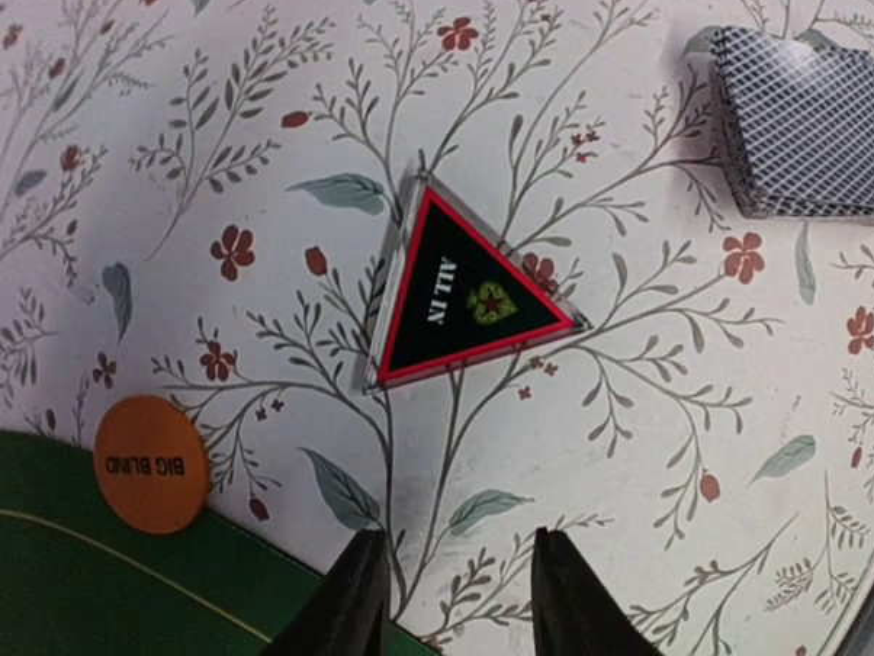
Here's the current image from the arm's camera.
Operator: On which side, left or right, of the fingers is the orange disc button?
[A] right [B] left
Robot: B
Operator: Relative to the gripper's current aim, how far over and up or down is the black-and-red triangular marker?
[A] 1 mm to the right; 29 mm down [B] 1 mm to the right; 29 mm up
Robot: B
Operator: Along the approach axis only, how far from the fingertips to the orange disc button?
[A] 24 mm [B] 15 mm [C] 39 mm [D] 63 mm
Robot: C
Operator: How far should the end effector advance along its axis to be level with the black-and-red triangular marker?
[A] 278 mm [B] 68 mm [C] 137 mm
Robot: B
